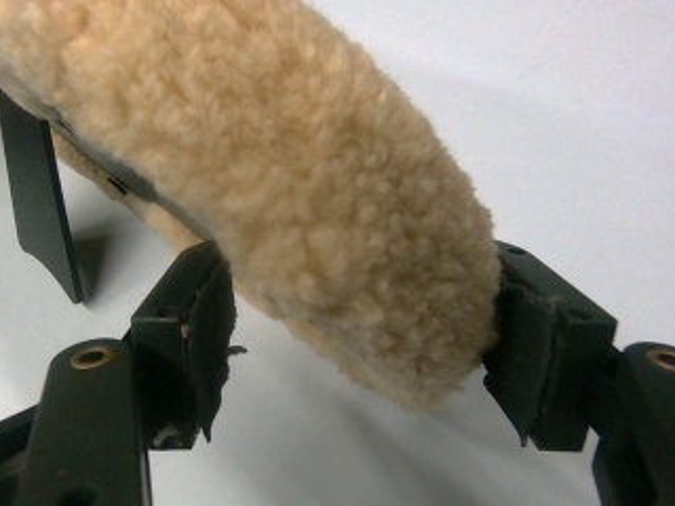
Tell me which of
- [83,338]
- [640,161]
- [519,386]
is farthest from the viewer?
[640,161]

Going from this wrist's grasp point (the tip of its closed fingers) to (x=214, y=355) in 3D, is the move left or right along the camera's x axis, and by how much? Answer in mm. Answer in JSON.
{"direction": "left", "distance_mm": 22}

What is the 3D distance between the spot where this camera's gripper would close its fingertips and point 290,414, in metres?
0.058

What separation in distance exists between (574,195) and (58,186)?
0.638 feet

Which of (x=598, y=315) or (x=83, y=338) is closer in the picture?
(x=598, y=315)

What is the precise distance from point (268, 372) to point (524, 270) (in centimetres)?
9.7

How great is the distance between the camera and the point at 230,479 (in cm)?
13.5

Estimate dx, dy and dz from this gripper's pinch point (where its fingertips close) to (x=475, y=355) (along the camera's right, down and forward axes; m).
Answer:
(0.024, 0.012, -0.029)

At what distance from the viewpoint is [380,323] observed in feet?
0.227

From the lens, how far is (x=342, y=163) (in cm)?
6.1

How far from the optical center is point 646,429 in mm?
57

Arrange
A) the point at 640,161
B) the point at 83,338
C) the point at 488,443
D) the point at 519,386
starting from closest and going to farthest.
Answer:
the point at 519,386 < the point at 488,443 < the point at 83,338 < the point at 640,161

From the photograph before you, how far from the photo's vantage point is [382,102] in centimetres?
6.2

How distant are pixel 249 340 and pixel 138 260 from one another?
64mm

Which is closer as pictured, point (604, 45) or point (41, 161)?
point (41, 161)

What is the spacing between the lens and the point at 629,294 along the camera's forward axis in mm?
162

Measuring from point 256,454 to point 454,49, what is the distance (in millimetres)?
223

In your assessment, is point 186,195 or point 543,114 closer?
point 186,195

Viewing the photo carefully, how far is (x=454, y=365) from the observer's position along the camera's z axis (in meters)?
0.082

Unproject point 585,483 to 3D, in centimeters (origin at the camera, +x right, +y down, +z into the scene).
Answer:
(6.7, 6.3, 13.0)

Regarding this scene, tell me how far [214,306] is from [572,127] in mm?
191

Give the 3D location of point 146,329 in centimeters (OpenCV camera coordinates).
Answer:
(-2.9, 1.2, 6.7)

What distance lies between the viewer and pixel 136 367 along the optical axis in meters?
0.065

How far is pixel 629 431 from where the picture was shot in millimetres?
62

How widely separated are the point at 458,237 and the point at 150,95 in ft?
0.158

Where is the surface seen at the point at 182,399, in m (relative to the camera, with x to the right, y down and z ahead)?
(-0.024, 0.023, 0.070)

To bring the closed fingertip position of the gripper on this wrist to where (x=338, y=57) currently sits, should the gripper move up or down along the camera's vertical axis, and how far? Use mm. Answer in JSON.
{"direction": "up", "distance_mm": 32}
